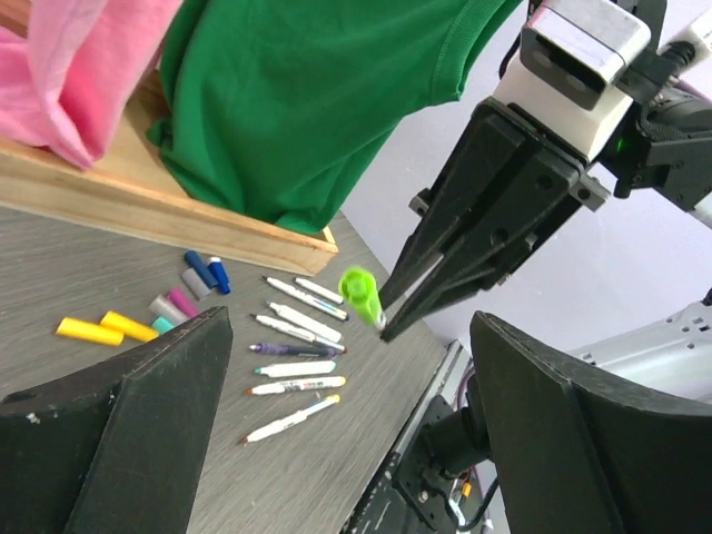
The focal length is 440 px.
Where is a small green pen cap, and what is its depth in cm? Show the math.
Pixel: (357, 286)
Endpoints: (352, 308), (377, 289)
Size in the image = sqrt((377 - 352)^2 + (308 - 289)^2) = 31 px
Real size: about 1.0 cm
Distance from the camera = focal length * real size / size in the image = 440 * 1.0 / 31 = 14.2 cm
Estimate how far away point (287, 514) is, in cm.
33.9
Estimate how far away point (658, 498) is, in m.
0.061
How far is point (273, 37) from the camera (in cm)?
42.8
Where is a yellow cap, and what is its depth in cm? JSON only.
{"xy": [75, 328], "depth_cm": 29.5}
